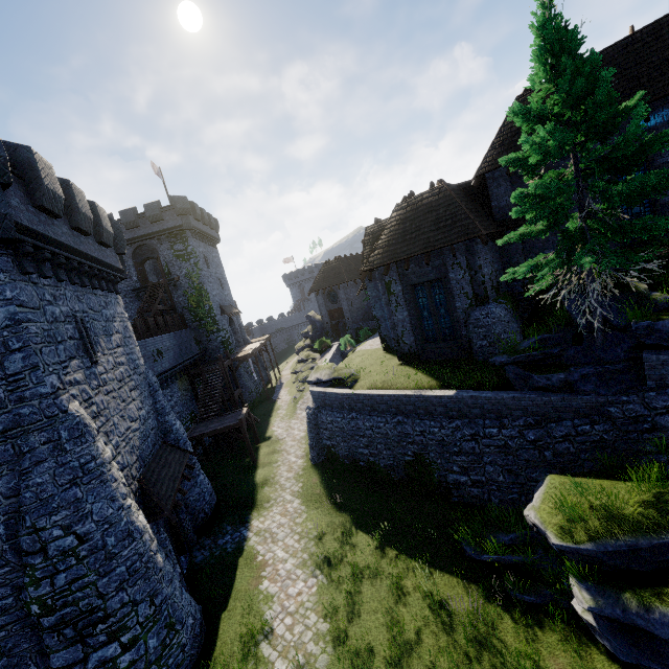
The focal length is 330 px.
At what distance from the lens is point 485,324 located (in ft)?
52.5

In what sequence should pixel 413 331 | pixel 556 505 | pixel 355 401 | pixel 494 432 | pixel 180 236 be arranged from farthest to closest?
pixel 180 236
pixel 413 331
pixel 355 401
pixel 494 432
pixel 556 505

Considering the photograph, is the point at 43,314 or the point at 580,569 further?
the point at 43,314

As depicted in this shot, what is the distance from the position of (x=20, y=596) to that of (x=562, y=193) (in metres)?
19.1

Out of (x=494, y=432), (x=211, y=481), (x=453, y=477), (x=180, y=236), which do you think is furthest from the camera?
(x=180, y=236)

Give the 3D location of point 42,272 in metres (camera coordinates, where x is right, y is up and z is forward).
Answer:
(-9.25, 1.97, 10.59)

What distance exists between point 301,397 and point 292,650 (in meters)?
22.2

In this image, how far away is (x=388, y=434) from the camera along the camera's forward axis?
15.7m

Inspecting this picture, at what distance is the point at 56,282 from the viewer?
37.8 feet

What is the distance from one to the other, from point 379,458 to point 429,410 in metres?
3.79

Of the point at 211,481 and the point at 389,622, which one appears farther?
the point at 211,481

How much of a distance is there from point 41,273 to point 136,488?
27.0ft

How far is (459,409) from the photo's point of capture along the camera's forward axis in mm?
13555

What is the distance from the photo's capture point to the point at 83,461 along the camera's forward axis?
9695 mm

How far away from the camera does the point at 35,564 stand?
355 inches

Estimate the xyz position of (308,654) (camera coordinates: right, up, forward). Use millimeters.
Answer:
(-769, -9616, 10039)

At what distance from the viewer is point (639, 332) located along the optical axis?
9.51 metres

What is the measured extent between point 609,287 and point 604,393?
3.27 meters

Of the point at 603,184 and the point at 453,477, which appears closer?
the point at 603,184

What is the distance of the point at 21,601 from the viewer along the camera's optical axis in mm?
9297

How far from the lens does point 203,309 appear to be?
35.6 meters

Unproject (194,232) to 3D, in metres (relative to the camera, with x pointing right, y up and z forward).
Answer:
(-15.23, 11.12, 36.50)

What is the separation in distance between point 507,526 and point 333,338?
33.9 meters
